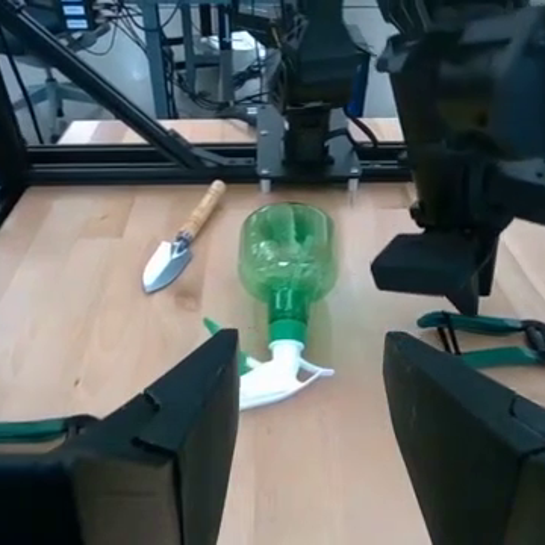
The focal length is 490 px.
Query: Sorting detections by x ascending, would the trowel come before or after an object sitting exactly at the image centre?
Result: before
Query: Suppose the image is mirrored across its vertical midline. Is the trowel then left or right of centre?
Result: right
